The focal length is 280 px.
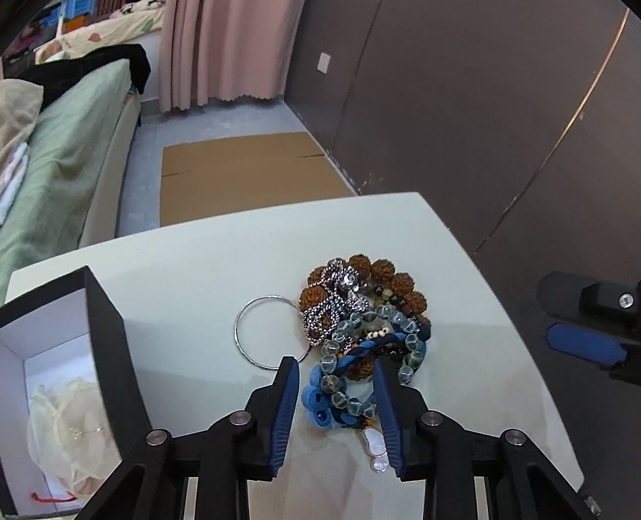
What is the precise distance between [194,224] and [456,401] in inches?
9.40

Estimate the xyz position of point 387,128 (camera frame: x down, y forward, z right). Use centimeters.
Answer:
(-41.3, 79.7, 20.1)

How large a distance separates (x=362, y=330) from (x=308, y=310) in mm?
34

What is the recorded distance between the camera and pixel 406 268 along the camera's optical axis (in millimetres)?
226

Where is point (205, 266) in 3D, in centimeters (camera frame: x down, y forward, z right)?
(0.3, 19.2, -8.2)

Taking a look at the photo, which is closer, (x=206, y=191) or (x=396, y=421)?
(x=396, y=421)

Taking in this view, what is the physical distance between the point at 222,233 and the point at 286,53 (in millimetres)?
1464

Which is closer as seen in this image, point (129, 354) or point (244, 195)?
point (129, 354)

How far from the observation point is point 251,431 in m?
0.070

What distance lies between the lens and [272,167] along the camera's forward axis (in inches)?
40.75

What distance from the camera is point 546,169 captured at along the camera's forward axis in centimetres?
39.5

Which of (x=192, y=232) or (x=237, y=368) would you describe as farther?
(x=192, y=232)

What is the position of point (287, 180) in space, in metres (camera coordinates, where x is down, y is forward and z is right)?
(-0.289, 0.998, -0.121)

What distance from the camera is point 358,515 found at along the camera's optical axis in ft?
0.351

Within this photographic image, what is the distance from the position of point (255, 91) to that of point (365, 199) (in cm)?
143.2

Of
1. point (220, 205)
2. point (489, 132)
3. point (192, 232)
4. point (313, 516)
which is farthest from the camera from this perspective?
point (220, 205)

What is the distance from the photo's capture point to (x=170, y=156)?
0.992 m

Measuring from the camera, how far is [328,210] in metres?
0.252

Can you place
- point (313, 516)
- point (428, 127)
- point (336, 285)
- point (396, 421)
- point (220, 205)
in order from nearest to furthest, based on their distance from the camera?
1. point (396, 421)
2. point (313, 516)
3. point (336, 285)
4. point (428, 127)
5. point (220, 205)

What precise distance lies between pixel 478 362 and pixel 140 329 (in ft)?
0.790

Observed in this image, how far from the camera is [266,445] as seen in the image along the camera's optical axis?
0.216 feet

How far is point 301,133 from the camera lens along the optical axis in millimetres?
1260

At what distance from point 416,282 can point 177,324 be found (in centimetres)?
17.9
